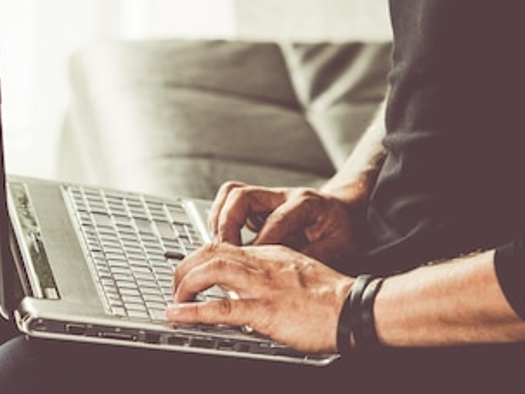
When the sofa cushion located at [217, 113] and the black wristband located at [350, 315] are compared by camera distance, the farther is the sofa cushion.
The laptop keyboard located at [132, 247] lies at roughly 2.1 m from the camera.
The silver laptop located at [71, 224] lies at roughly 2.1 m from the camera.
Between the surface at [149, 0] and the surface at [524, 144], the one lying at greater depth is the surface at [149, 0].
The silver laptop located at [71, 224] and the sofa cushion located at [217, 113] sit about 0.6 m from each other.
